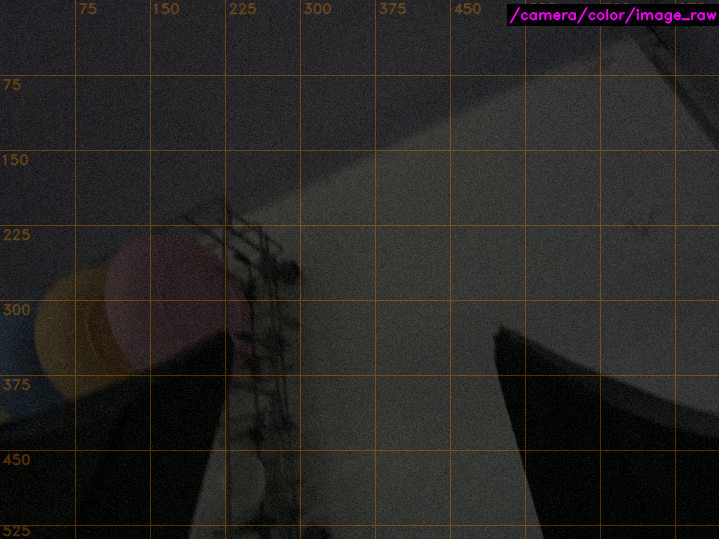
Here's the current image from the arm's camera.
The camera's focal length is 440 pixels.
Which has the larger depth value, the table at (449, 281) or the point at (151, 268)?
The table at (449, 281)
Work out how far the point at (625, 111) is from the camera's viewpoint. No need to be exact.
0.50 m
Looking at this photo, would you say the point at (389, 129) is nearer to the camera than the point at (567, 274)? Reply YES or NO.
NO
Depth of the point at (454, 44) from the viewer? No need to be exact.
0.55 m
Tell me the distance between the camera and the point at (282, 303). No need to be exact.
0.62 m
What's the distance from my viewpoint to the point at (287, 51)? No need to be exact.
0.53 m
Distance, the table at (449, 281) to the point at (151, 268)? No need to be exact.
0.32 m
